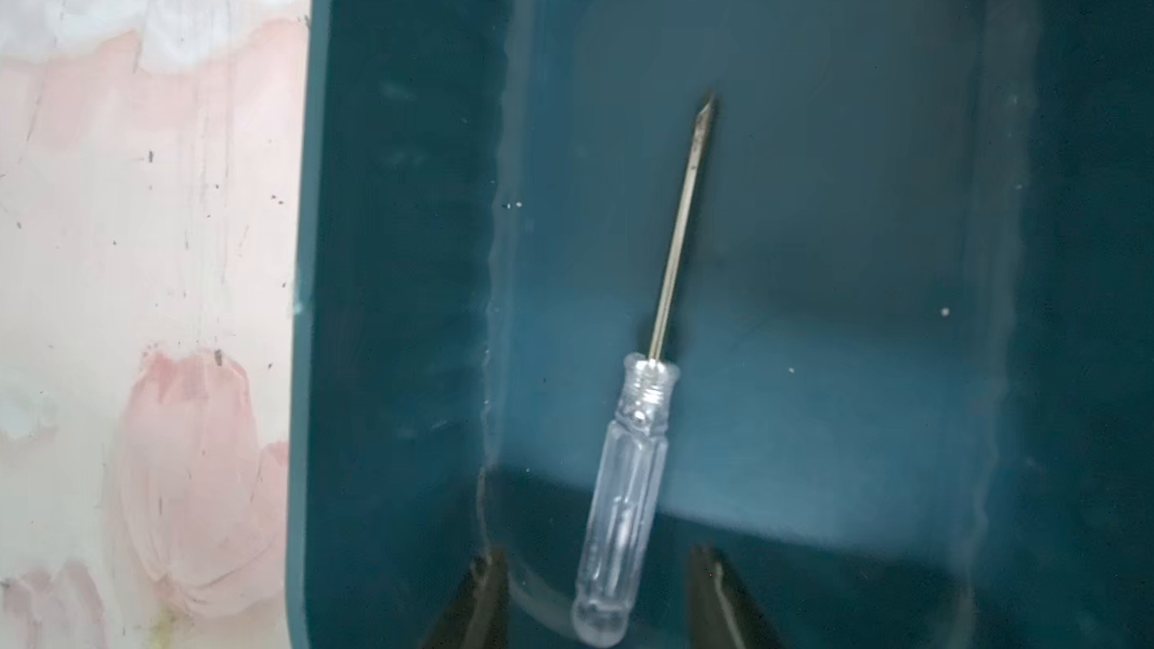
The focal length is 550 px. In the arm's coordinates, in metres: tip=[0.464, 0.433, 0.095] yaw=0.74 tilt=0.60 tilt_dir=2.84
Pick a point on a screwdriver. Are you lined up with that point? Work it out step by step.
Screwdriver: pixel (624, 505)
Where the gripper would land if lowered straight down: (667, 471)
Gap right in the image ≈ -0.012 m
Gap up in the image ≈ -0.010 m
Image right, in the arm's axes = (cos(yaw), sin(yaw)) = (cos(0.74), sin(0.74)) = (0.738, 0.674)
Image up, in the arm's axes = (-sin(yaw), cos(yaw)) = (-0.674, 0.738)
Move = gap right × image right + gap up × image up = -0.012 × (0.738, 0.674) + (-0.010) × (-0.674, 0.738) = (-0.002, -0.015) m
New position = tip + move = (0.464, 0.433) + (-0.002, -0.015) = (0.462, 0.418) m
Distance to move = √((-0.002)² + (-0.015)²) = 0.015 m
Lined up (within 0.02 m)? 0.015 < 0.02, so yes
